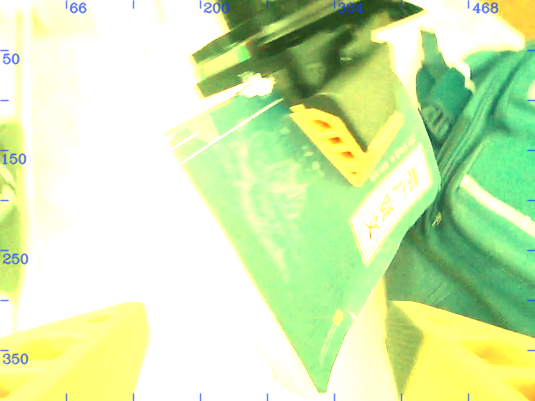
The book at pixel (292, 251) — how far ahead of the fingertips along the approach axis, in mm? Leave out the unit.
50

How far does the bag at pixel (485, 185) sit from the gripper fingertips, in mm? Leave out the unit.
283

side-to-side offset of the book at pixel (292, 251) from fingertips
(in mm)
11 to the right

